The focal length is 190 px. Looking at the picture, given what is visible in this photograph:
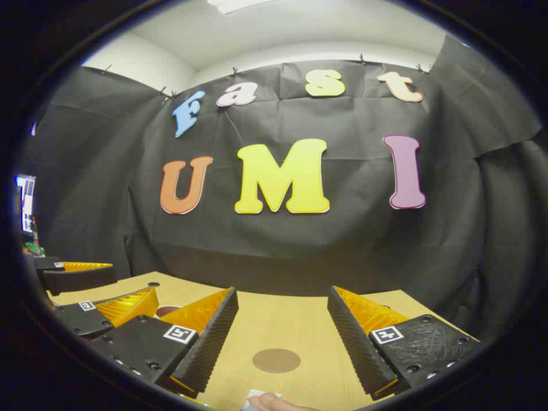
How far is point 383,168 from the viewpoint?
54.0 centimetres

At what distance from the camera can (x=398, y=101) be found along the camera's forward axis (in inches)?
22.07

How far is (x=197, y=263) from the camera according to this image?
0.685m

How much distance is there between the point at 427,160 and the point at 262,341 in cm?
84.7

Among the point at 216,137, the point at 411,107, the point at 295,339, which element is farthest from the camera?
the point at 216,137

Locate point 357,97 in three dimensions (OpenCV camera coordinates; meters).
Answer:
(0.380, -0.585, 0.650)

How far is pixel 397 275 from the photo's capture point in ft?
1.660

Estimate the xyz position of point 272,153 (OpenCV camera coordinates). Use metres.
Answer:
(-0.010, -0.240, 0.715)

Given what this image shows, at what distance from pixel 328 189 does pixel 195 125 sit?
835mm

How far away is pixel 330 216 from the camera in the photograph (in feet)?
1.929

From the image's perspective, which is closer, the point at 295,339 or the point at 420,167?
the point at 295,339

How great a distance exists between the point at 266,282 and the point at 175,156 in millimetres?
859

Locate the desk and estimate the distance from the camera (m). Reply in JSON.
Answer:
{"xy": [273, 325], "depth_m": 0.406}

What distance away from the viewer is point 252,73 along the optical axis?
861 mm

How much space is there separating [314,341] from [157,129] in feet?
4.793

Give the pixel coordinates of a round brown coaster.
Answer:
[276,359]

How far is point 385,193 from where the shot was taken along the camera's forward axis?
1.732 ft

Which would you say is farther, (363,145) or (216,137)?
(216,137)

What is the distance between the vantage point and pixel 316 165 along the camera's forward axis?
2.101 feet
